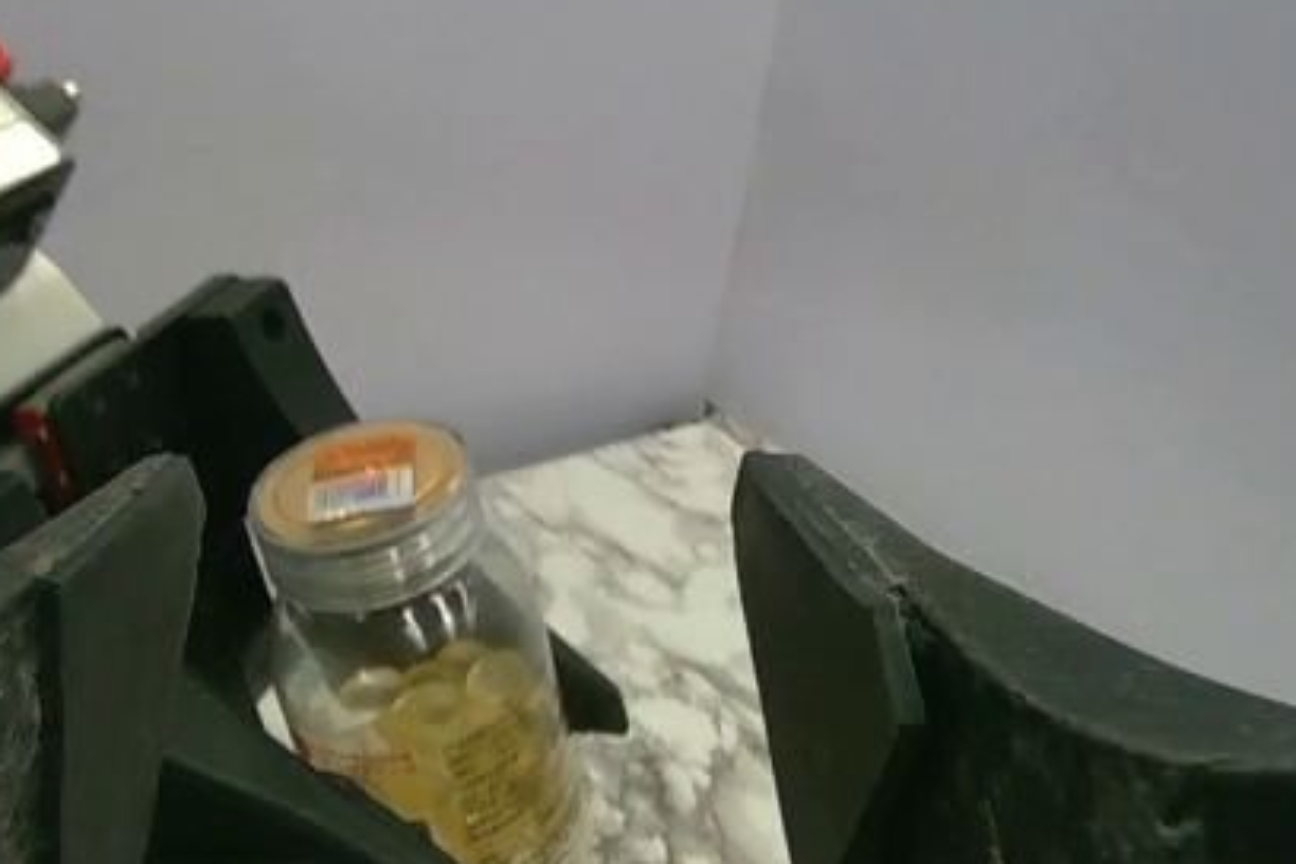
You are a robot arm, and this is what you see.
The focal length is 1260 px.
| the bottle at pixel x=414, y=684 max extent (cm) | 7.9 |
| the bottle at pixel x=414, y=684 aperture needed (cm) | 4.7 |
